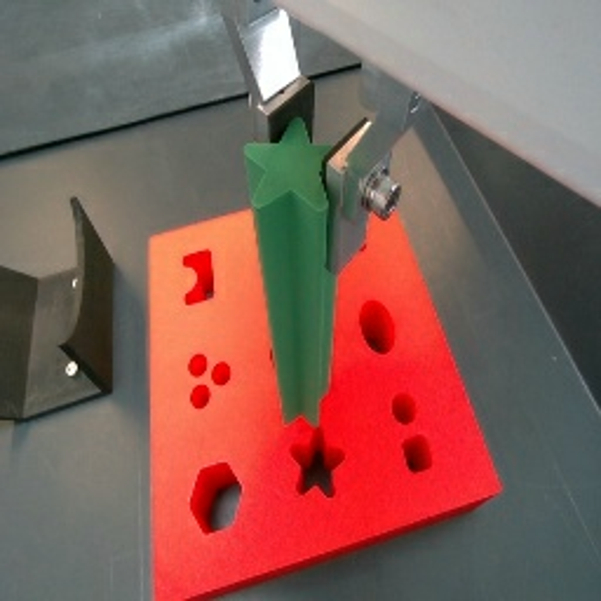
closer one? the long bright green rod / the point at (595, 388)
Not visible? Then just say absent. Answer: the long bright green rod
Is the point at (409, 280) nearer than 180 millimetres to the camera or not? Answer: no
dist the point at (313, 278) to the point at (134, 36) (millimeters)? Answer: 466 millimetres
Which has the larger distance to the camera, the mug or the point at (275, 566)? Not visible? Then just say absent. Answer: absent
